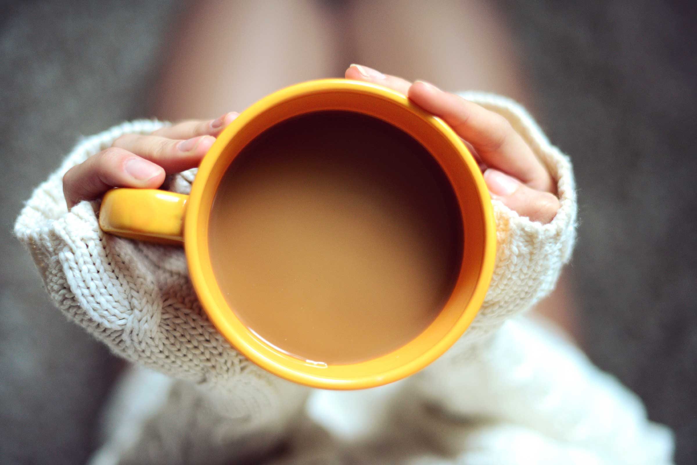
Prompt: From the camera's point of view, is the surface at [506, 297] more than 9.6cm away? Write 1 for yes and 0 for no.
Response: 1

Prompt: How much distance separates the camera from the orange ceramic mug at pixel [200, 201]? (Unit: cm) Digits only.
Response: 18.7

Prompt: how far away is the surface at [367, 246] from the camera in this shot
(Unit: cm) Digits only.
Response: 21.1

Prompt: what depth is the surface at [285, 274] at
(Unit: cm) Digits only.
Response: 20.9

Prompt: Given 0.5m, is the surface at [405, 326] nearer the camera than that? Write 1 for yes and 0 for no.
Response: 1

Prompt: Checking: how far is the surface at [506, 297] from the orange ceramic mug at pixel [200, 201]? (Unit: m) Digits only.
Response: 0.118

